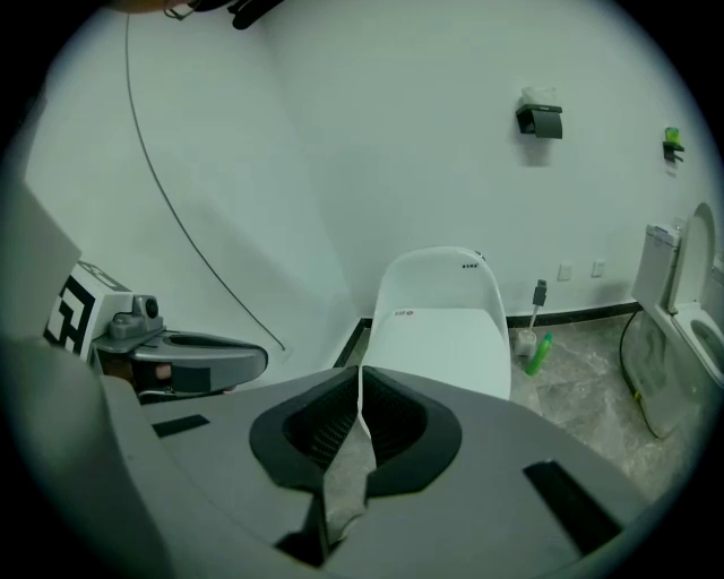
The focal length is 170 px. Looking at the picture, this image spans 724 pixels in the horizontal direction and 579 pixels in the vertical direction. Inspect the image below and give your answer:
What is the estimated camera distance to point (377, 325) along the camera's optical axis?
1.850 feet

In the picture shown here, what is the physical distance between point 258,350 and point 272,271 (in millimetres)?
589

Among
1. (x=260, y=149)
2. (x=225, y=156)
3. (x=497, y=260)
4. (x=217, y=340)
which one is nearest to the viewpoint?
(x=217, y=340)

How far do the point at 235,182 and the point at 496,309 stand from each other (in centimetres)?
96.2

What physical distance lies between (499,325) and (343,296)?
83.9cm

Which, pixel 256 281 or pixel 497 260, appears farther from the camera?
pixel 497 260

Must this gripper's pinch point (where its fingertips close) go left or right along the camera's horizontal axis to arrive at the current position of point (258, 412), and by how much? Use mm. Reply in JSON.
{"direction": "left", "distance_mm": 30}

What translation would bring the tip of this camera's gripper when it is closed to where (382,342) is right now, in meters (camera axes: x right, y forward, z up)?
(0.067, 0.387, -0.116)

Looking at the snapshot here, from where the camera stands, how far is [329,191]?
0.844 metres

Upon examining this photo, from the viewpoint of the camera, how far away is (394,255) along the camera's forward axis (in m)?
0.901

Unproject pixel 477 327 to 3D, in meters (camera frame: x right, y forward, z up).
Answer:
(0.318, 0.415, -0.116)

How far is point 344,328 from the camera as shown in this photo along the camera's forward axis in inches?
41.07

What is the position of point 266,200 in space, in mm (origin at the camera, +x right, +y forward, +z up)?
(-397, 610, 349)

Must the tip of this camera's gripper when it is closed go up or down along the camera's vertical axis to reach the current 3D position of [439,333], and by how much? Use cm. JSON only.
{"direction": "down", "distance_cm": 8.1}

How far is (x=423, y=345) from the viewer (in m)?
0.435

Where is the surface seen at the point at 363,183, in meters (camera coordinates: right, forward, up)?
(0.005, 0.766, 0.497)

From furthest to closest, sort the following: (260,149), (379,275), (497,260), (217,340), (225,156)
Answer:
(379,275)
(497,260)
(260,149)
(225,156)
(217,340)

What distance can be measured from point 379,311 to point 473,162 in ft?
2.382

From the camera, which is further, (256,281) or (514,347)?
(514,347)

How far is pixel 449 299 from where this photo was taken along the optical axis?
0.523 metres

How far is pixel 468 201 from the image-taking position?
2.090 feet

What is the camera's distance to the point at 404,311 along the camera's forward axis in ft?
1.832

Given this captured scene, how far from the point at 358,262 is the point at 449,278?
0.585m

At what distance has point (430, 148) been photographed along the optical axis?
23.02 inches

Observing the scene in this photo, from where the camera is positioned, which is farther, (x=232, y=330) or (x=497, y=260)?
(x=497, y=260)

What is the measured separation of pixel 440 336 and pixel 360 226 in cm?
67.8

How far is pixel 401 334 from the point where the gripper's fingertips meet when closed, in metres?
0.414
